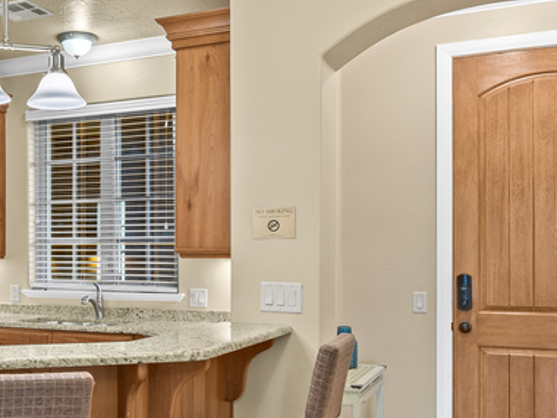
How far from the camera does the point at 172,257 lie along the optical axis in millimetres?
5023

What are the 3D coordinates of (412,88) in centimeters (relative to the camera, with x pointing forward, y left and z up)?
(458, -72, 67)

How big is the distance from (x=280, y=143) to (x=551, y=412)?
2.30m

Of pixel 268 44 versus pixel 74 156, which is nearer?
pixel 268 44

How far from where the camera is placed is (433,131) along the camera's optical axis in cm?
453

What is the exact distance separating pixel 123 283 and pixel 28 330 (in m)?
0.85

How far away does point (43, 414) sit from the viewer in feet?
5.28

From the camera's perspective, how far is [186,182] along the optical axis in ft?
12.2

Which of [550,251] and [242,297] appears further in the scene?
[550,251]

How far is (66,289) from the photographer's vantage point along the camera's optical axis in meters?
5.23

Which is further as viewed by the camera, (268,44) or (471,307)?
(471,307)

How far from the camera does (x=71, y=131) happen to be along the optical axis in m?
5.34

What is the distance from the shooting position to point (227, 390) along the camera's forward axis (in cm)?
296

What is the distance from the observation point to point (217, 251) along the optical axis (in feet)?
12.0

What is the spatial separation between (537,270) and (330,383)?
7.75 ft

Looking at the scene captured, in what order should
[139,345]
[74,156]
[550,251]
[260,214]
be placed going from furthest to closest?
[74,156] > [550,251] > [260,214] > [139,345]

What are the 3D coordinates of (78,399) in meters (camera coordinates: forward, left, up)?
(1.65, 0.45, -0.43)

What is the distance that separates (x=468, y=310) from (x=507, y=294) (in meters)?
0.22

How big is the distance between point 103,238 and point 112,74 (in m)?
1.13

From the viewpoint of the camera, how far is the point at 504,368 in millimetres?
4380

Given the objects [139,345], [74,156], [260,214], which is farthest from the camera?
[74,156]

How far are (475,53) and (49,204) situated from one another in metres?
2.95

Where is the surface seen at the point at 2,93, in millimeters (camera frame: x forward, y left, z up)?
(2601, 978, 413)
